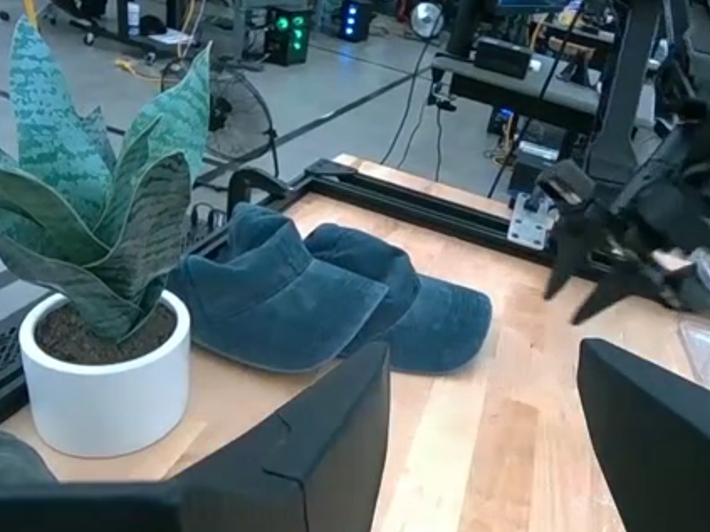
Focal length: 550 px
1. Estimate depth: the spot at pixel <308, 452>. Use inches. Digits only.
2.6
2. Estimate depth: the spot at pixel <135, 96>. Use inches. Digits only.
139.7
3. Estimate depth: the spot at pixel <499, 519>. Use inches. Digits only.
14.3
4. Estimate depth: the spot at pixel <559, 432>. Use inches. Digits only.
17.4
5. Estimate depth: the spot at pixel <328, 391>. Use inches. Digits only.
3.3
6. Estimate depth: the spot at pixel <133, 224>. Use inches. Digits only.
11.0
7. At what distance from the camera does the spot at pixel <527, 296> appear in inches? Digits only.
24.8
